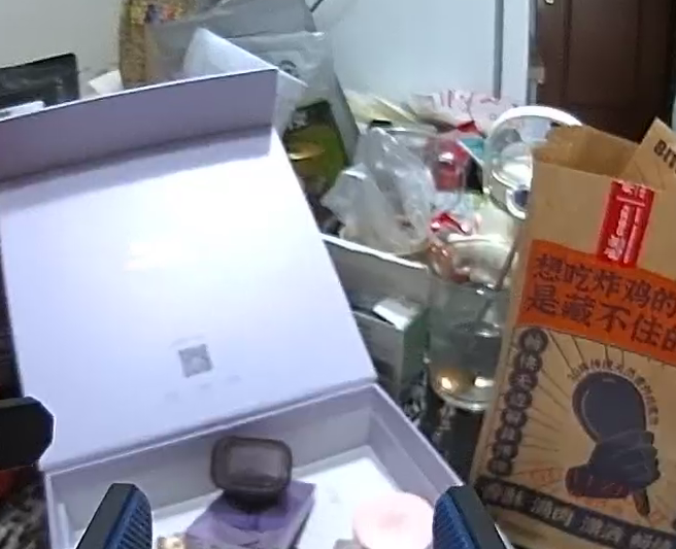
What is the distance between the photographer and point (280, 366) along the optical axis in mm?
404

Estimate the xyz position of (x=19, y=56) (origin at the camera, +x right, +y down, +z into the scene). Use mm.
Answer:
(-378, -272, 666)

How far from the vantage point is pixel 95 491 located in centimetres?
35.6

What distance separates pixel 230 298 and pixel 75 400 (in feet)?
0.400

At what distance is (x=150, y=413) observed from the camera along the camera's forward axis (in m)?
0.371

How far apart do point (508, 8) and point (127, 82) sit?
2.059 ft

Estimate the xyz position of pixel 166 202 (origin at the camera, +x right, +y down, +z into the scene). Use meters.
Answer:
(-0.122, -0.053, 0.443)

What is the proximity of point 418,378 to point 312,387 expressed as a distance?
0.412ft

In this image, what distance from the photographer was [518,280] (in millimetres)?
291

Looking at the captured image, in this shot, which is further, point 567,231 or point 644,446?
point 644,446

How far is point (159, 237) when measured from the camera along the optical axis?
0.428m

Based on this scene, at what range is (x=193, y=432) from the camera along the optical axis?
14.67 inches

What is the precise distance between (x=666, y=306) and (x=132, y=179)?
361 mm

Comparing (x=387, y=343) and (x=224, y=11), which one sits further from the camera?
(x=224, y=11)

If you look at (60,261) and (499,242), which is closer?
(60,261)

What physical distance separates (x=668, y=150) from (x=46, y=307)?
1.236 feet

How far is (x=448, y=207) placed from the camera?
72.1 centimetres

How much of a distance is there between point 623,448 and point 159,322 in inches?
11.41

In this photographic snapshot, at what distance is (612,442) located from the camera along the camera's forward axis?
0.301 meters

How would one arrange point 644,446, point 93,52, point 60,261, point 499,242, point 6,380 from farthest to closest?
point 93,52
point 499,242
point 6,380
point 60,261
point 644,446

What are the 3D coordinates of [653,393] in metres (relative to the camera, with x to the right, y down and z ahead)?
(0.156, 0.055, 0.281)

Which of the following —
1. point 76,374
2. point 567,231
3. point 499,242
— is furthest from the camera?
point 499,242

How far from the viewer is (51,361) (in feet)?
1.214
